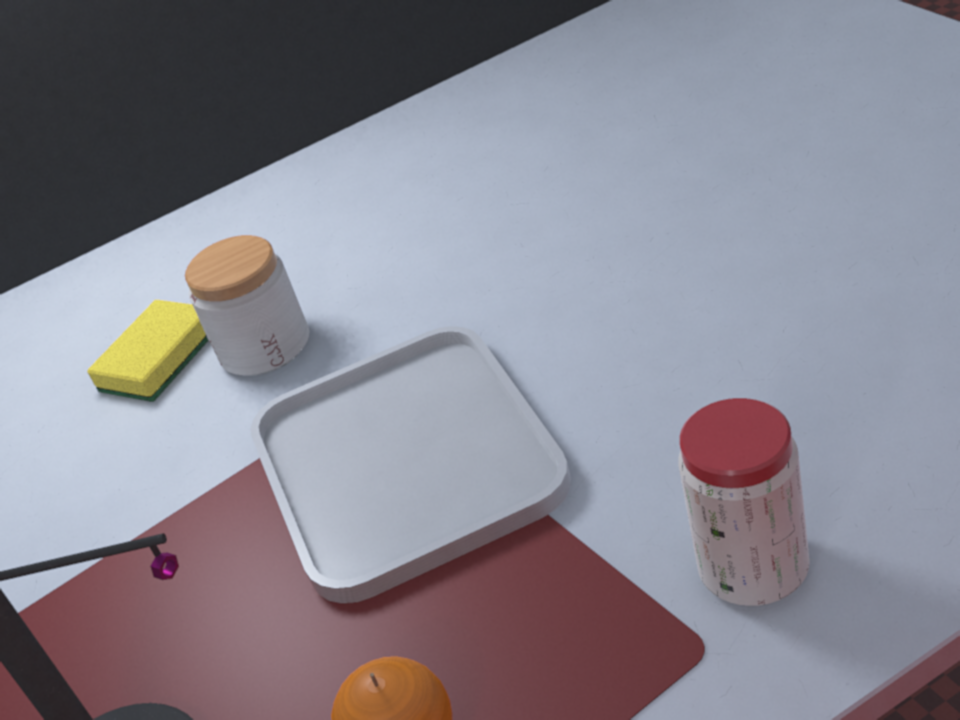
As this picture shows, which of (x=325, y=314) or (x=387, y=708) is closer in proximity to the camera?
(x=387, y=708)

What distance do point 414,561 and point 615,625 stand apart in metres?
0.150

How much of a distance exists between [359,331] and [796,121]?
1.543 ft

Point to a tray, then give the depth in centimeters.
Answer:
(406, 463), 98.6 centimeters

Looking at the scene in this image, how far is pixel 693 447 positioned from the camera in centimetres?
76.2

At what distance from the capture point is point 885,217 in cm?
109.2

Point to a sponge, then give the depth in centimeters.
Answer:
(150, 352), 114.1 centimeters

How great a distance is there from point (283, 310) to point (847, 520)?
19.76 inches

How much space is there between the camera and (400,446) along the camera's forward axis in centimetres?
100.2

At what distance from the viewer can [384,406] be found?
1.044m

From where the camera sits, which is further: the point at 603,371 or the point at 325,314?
the point at 325,314

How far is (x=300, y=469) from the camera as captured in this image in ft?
3.309

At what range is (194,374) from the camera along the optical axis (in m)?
1.147

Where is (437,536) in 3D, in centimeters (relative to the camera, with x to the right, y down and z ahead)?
(-3.0, 12.6, 91.9)

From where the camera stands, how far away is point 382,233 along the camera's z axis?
1255mm

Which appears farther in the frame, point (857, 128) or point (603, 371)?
point (857, 128)

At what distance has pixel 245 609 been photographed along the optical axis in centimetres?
91.2

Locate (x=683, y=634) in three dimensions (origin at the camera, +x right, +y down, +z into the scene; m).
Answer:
(0.128, 0.173, 0.809)

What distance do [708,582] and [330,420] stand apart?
0.363m
